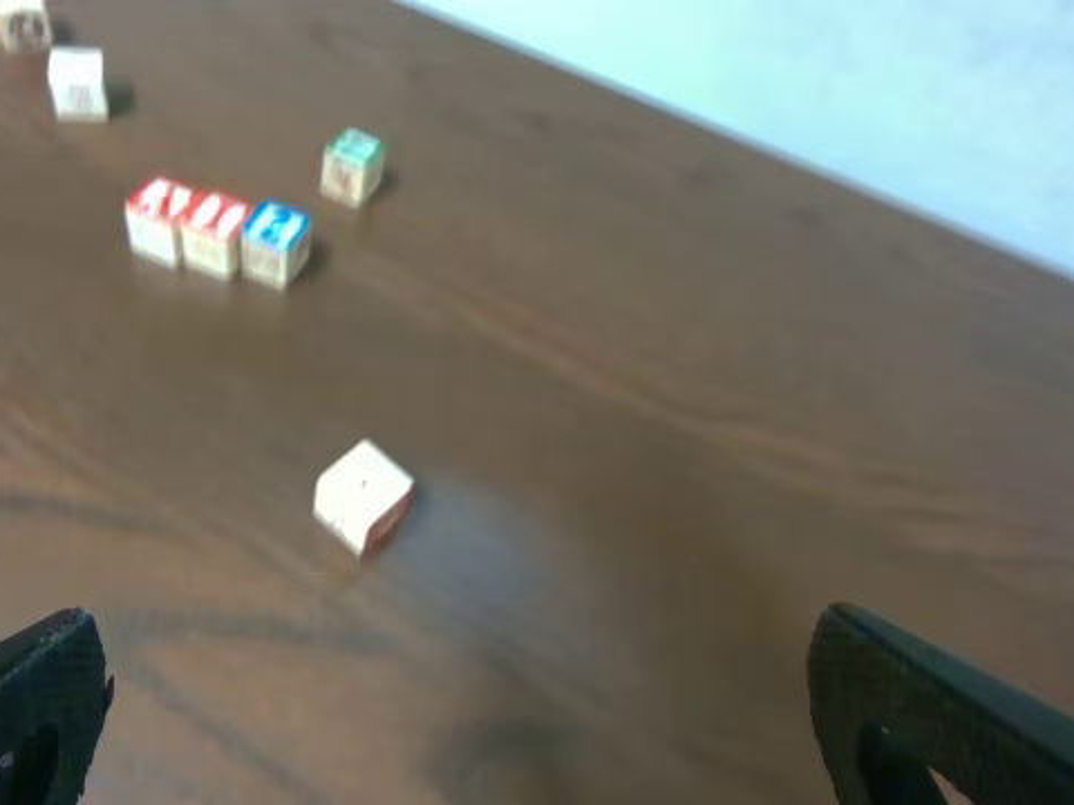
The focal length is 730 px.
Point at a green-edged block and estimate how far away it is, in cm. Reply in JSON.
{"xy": [359, 148], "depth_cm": 45.3}
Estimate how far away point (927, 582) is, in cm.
37.9
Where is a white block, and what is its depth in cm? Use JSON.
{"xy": [77, 63], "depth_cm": 44.9}
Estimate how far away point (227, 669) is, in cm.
28.6
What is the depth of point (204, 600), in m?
0.301
